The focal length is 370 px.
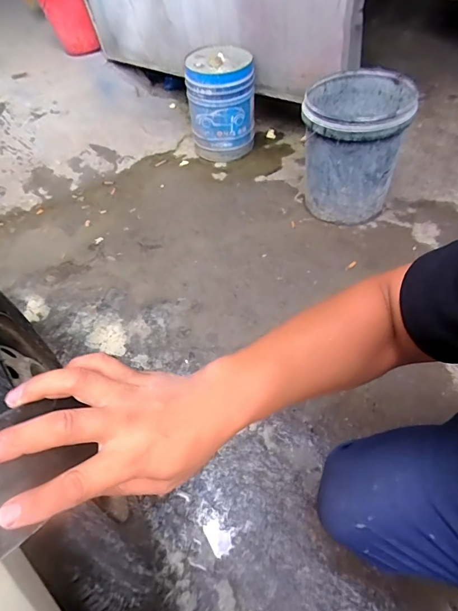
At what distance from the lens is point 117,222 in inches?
58.40

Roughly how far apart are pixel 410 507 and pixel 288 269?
811mm

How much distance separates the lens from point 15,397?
252 mm

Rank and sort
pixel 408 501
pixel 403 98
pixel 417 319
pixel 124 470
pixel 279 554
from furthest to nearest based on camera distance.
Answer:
pixel 403 98
pixel 279 554
pixel 408 501
pixel 417 319
pixel 124 470

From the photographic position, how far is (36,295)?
1.24 meters

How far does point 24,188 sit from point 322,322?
5.727 feet

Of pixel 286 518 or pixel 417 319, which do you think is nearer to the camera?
pixel 417 319

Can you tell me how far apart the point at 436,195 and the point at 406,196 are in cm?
9.9

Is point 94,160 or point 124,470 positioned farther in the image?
point 94,160

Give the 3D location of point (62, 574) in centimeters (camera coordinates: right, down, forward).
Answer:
(-15.1, 24.3, 33.8)

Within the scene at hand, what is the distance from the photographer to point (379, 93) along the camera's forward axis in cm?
119.2

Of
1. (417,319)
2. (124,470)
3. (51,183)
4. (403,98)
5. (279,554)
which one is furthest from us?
(51,183)

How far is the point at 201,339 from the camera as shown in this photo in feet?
3.43

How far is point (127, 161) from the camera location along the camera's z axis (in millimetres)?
1734

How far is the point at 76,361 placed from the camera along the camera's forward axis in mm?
286

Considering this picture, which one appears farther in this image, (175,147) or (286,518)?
(175,147)

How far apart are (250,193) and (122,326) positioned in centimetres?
73.1

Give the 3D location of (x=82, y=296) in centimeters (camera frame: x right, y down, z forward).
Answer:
(-48.0, -2.8, 122.3)

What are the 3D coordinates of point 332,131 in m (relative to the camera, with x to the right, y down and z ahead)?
(0.284, -0.478, 1.025)

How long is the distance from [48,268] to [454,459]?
130.5 cm

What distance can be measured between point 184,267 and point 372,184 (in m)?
0.65

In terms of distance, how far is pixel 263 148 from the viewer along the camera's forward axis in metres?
1.72

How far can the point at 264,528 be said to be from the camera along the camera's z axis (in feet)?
2.43
